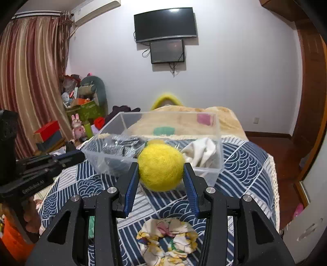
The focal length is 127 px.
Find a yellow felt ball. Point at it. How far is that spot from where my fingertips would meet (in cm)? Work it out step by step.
Where the fingertips would meet: at (160, 171), depth ~ 12.9 cm
Yellow felt ball: at (160, 167), depth ~ 11.0 cm
Forward = object depth - fingertip depth = 11.0 - 12.9 = -1.9 cm
Right of the fingertips ~ 0.0 cm
Down from the fingertips ~ -0.9 cm
Total distance = sqrt(forward**2 + right**2 + down**2) = sqrt((-1.9)**2 + 0.0**2 + (-0.9)**2) = 2.1 cm
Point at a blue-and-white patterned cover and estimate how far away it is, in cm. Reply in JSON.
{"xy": [245, 163], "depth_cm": 20.5}
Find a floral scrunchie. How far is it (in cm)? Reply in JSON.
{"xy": [169, 239], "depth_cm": 13.9}
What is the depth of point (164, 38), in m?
1.15
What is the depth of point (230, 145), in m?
0.26
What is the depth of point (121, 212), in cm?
6.1
